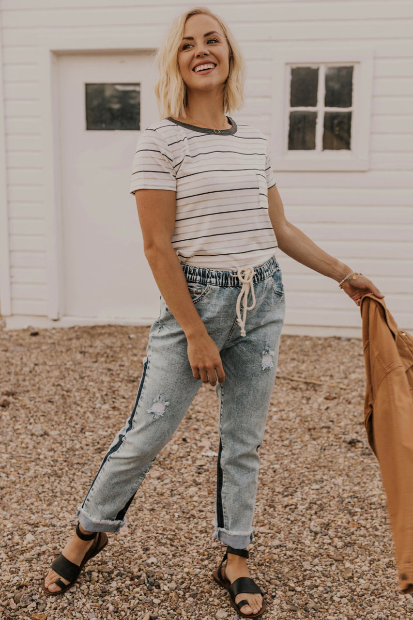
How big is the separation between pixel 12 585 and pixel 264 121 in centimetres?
459

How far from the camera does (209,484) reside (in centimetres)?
305

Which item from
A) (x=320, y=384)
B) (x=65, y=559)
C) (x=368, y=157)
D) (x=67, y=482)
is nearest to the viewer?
(x=65, y=559)

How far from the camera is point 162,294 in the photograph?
1.78 m

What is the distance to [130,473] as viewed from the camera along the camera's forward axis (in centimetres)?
196

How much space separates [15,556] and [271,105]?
4.52m

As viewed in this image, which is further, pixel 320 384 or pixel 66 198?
pixel 66 198

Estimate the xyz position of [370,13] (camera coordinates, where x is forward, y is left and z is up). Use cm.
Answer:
(525, -147, 267)

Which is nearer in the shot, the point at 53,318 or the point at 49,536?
the point at 49,536

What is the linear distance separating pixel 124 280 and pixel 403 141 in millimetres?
3055

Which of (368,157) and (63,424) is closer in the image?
(63,424)

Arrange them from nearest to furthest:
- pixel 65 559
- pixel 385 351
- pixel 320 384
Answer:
pixel 385 351 < pixel 65 559 < pixel 320 384

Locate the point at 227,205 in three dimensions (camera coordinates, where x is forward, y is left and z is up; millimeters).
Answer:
(1807, -66, 323)

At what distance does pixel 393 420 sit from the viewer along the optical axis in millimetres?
1729

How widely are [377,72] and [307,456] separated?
12.2 feet

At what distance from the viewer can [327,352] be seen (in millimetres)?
5348

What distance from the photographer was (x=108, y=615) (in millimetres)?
2076

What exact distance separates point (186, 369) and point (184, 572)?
3.17ft

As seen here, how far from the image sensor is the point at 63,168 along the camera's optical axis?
5.99 meters

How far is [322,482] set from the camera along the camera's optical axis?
3.06 m

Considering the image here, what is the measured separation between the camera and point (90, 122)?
591 cm

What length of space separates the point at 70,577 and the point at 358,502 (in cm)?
143

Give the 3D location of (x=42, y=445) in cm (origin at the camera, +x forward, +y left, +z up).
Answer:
(345, 97, -80)
